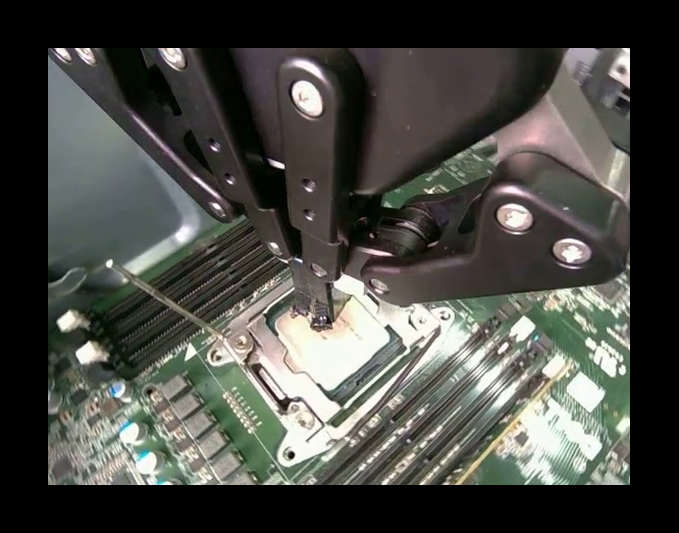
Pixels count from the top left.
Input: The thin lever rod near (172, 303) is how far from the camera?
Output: 151 millimeters.
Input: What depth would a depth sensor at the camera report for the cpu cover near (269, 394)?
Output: 172 millimeters.
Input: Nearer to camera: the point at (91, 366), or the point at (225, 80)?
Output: The point at (225, 80).
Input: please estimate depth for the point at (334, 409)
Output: 167 millimeters.
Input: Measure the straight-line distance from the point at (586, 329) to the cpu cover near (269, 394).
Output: 152 millimeters.
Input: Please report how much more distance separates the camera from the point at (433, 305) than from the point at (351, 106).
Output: 125 millimeters.
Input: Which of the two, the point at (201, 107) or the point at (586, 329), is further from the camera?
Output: The point at (586, 329).
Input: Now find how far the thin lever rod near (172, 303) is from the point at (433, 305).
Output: 114 millimeters.
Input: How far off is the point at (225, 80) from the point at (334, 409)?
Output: 133 millimeters.
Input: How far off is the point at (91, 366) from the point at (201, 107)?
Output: 139 millimeters.
